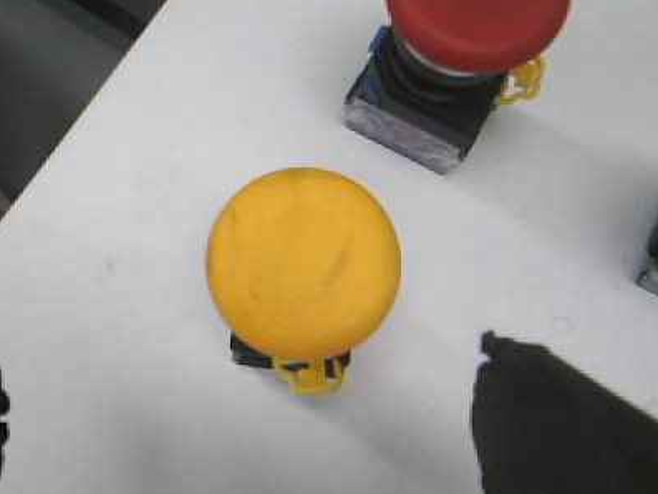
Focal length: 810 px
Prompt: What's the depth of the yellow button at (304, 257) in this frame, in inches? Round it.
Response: About 6 in.

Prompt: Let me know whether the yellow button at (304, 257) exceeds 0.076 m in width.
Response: No.

